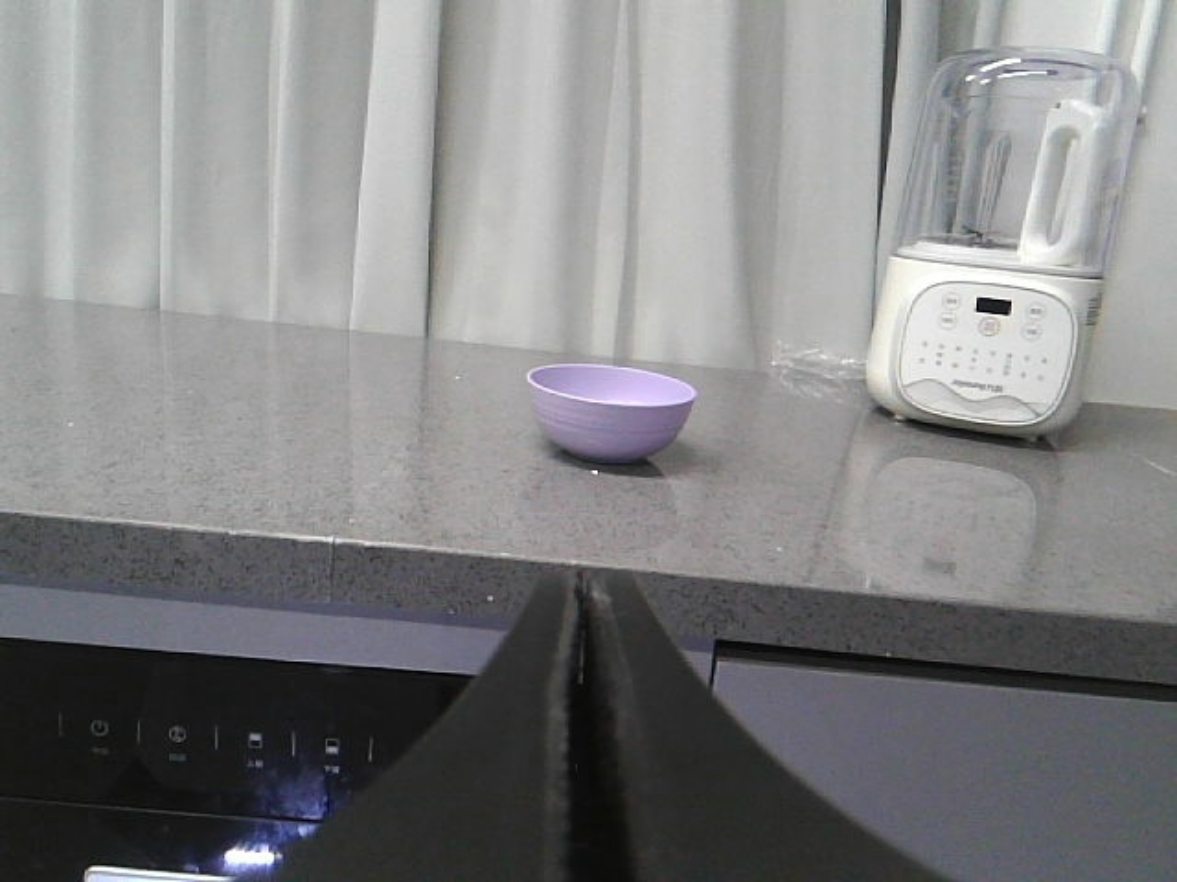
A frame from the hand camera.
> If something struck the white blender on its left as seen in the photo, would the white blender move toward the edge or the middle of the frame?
the edge
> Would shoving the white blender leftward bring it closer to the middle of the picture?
yes
